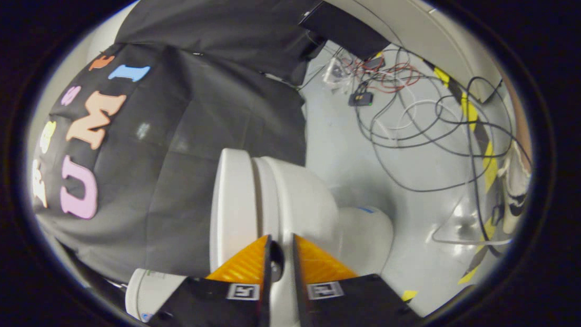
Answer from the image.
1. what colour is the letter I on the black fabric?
light blue
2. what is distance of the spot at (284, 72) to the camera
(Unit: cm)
103.5 cm
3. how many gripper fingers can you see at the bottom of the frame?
There are two gripper fingers.
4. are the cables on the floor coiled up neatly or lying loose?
They're lying loose in a tangle.
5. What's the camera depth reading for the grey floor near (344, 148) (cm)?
60.1 cm
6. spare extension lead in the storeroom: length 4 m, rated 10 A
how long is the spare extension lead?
4 m
